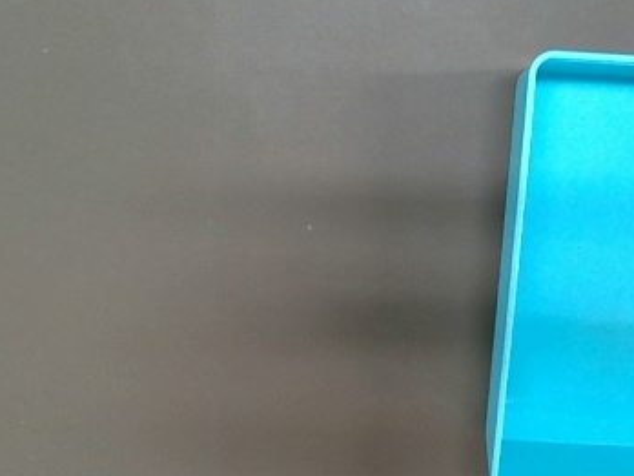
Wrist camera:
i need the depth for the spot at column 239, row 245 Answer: Depth: 56 centimetres.
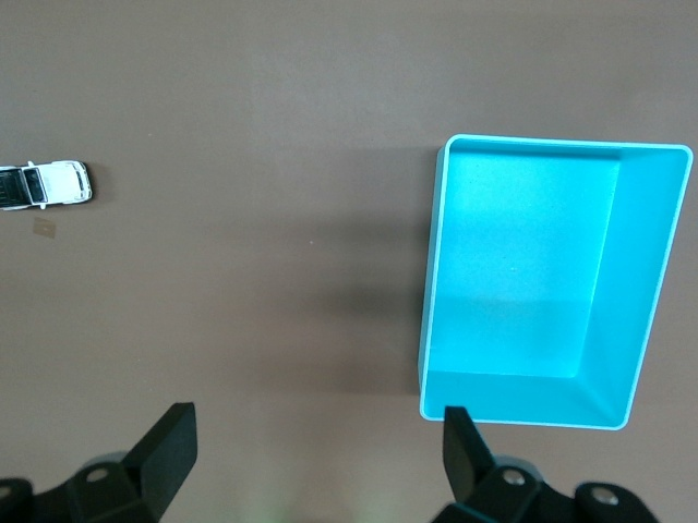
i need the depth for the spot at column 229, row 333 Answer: Depth: 58 centimetres.
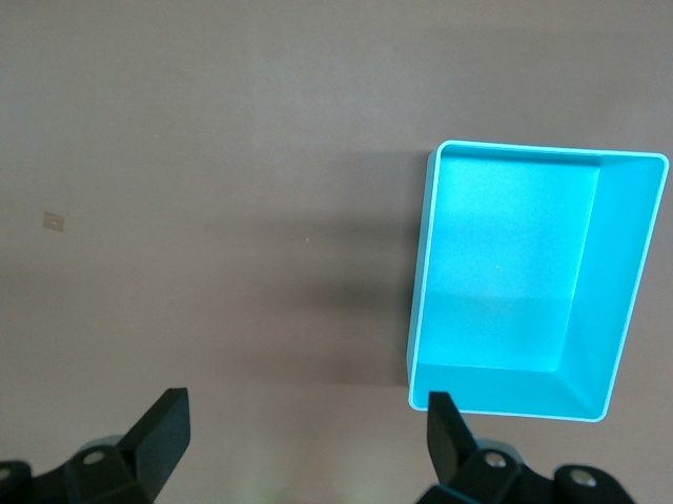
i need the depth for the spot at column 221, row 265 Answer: Depth: 56 centimetres.
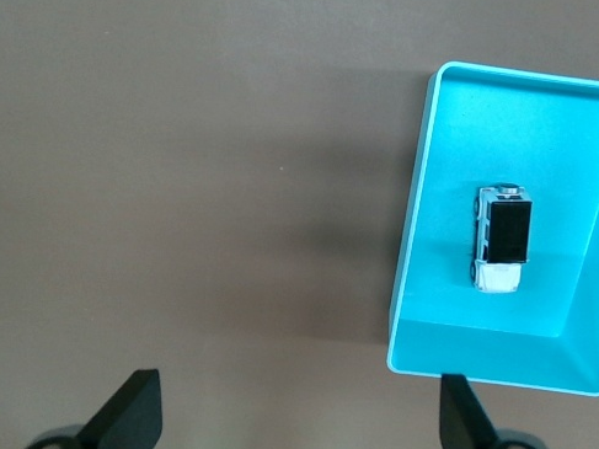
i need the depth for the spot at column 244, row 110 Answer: Depth: 53 centimetres.
